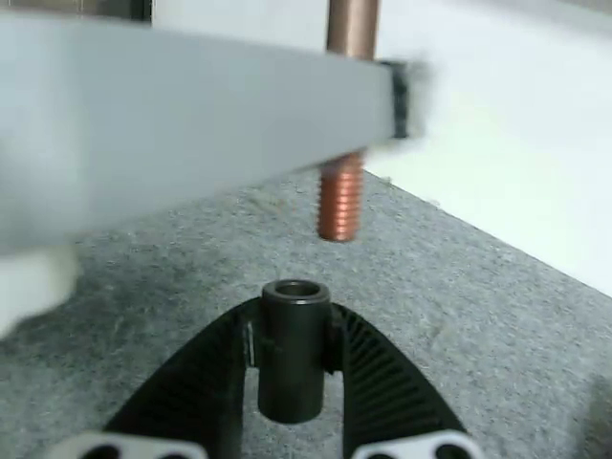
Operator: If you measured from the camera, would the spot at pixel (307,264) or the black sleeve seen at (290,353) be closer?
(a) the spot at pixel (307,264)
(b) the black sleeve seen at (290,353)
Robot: (b)
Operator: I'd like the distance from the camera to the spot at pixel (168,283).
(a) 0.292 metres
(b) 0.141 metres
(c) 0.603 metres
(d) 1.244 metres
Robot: (a)
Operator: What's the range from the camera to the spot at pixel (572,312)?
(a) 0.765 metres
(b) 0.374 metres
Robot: (b)
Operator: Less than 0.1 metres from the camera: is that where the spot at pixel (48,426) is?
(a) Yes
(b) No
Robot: (b)
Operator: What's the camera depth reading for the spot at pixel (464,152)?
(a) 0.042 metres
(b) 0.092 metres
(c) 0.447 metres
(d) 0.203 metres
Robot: (c)
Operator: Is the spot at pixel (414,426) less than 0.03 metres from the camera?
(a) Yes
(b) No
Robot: (b)
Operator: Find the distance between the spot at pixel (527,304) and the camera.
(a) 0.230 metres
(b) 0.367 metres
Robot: (b)
